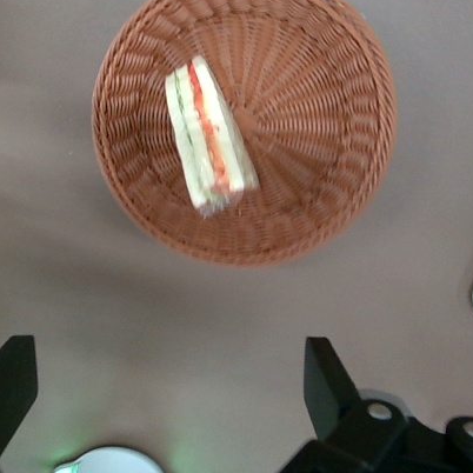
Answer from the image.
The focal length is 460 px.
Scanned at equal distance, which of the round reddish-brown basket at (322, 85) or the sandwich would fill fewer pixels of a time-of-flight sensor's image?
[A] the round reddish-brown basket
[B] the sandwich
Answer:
B
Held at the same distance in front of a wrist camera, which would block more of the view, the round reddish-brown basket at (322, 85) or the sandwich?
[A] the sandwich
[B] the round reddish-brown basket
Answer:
B
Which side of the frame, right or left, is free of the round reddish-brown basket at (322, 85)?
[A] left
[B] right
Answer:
A
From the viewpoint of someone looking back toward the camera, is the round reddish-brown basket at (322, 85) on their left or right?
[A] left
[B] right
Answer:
A
